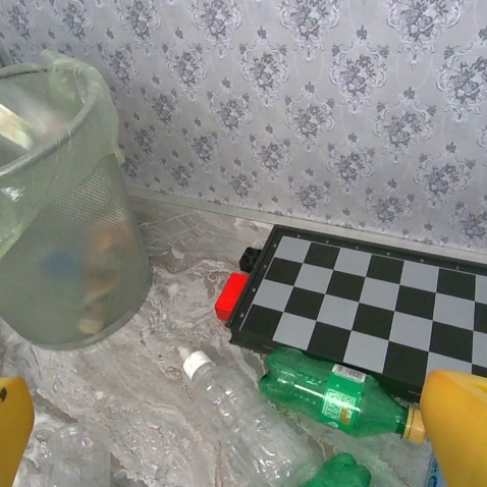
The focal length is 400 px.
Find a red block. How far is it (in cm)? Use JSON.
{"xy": [233, 288], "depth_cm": 52.1}
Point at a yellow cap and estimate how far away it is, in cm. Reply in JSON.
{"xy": [415, 430], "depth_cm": 36.2}
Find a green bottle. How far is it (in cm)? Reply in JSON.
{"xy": [339, 472], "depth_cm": 33.7}
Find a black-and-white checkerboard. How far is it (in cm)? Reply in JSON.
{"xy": [391, 313], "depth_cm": 45.0}
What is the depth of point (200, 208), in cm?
71.8
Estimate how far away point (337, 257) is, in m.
0.518
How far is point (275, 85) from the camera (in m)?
0.513
